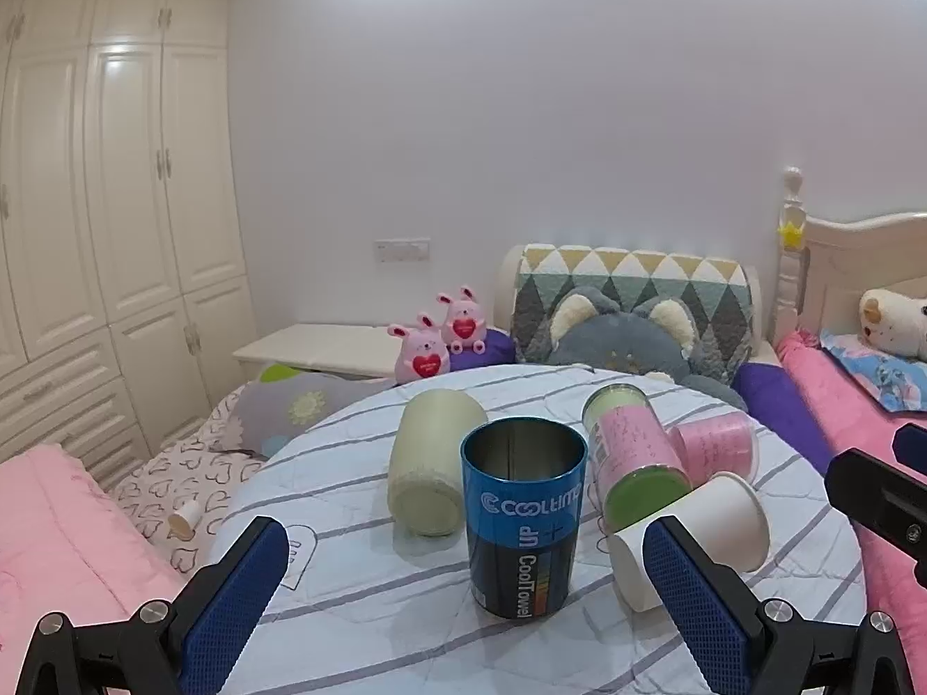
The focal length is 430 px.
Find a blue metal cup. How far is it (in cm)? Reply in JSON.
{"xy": [523, 518], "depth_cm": 20.1}
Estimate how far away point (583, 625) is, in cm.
22.8
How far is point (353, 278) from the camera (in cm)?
165.4
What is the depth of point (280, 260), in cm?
178.2
